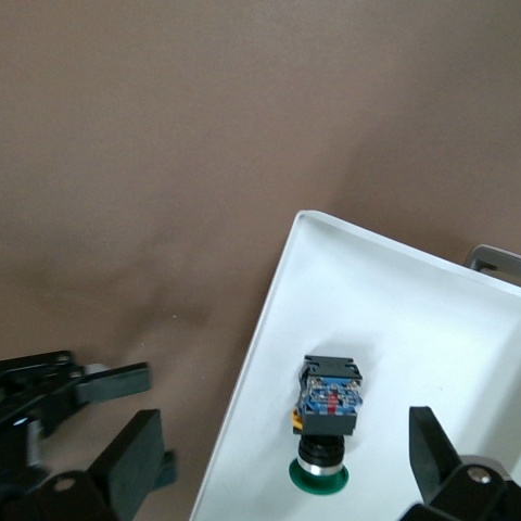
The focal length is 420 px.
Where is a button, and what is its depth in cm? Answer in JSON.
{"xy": [327, 419], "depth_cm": 24.6}
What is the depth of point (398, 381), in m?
0.28
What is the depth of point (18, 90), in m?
0.29
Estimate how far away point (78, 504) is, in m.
0.09
